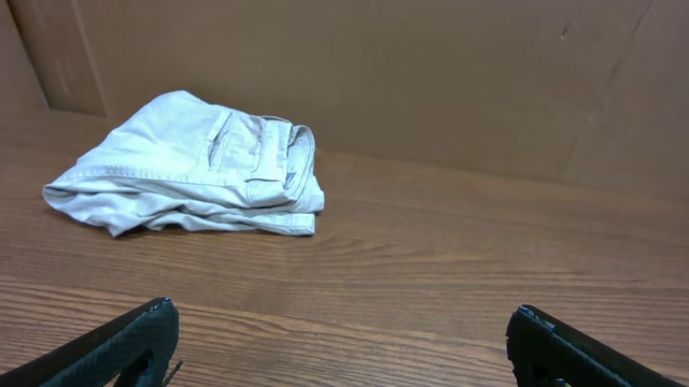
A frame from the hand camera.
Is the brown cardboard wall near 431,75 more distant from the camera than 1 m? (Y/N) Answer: N.
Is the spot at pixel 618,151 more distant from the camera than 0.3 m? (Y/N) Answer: Y.
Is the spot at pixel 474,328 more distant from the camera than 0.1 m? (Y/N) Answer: Y.
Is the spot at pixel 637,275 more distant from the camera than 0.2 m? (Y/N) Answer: Y.
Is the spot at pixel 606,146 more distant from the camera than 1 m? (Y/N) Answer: N.
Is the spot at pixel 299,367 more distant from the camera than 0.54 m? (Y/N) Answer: N.
